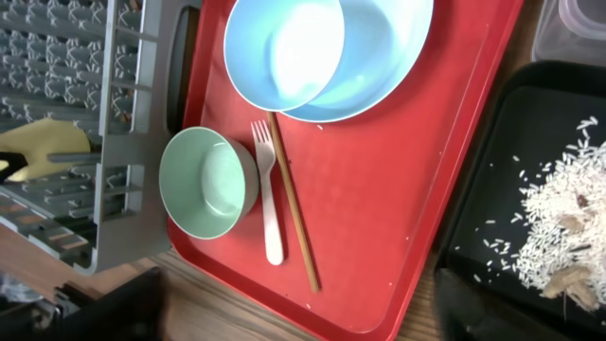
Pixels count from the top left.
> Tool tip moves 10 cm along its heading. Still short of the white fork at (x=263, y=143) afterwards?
Yes.
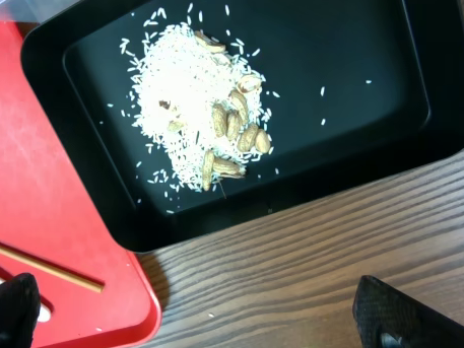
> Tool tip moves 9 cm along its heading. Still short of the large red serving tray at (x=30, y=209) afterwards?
Yes.
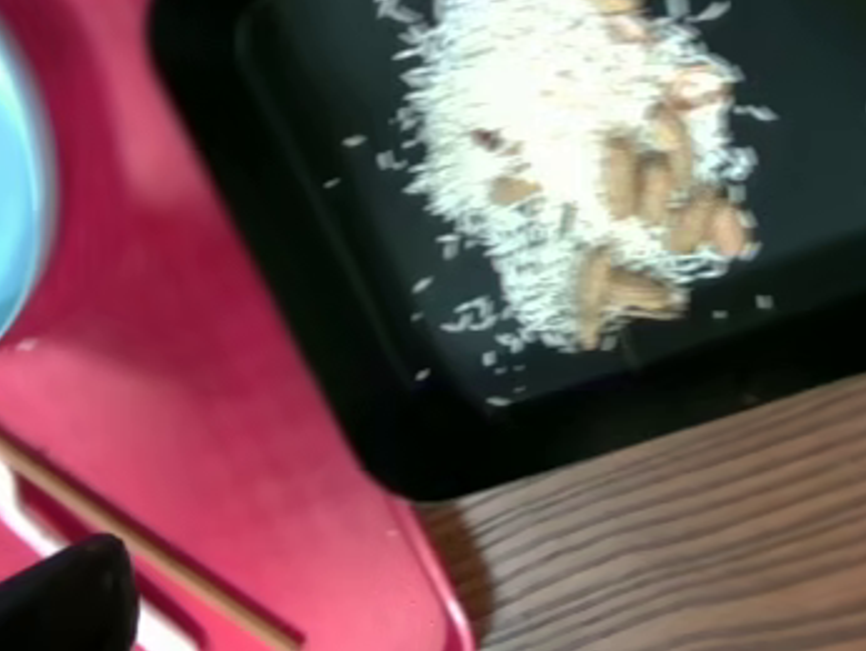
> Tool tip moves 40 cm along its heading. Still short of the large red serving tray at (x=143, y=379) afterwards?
No.
